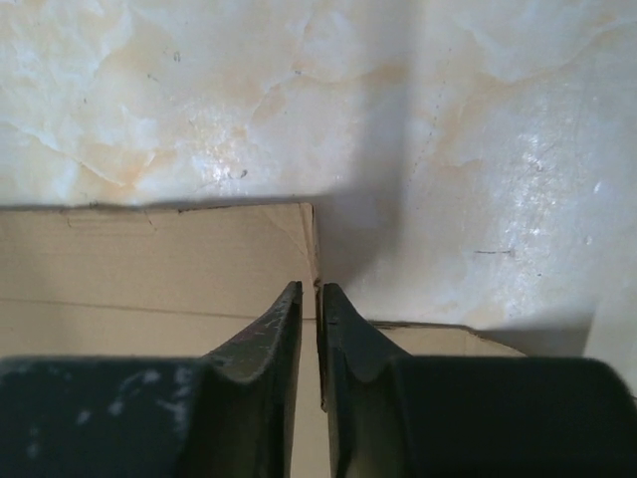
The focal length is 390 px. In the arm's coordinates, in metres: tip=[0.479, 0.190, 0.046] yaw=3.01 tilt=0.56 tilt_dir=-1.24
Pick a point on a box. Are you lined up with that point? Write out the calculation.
Box: pixel (149, 259)
Going straight down, the gripper lands at: (324, 268)
Error right in the picture ~ -0.092 m
Error up in the picture ~ -0.008 m, after correcting for the viewing angle (in raw pixels, the point is above the landing spot)
Picture right, in the arm's axes = (cos(yaw), sin(yaw)) = (cos(3.01), sin(3.01)) = (-0.991, 0.131)
Picture up, in the arm's axes = (-sin(yaw), cos(yaw)) = (-0.131, -0.991)
Move = error right * picture right + error up * picture up = -0.092 * (-0.991, 0.131) + (-0.008) * (-0.131, -0.991) = (0.092, -0.004) m
Goal = tip + move = (0.479, 0.190) + (0.092, -0.004) = (0.571, 0.186) m
Distance to move = sqrt(0.092**2 + (-0.004)**2) = 0.092 m
Lined up (within 0.02 m)? 0.092 >= 0.02, so no
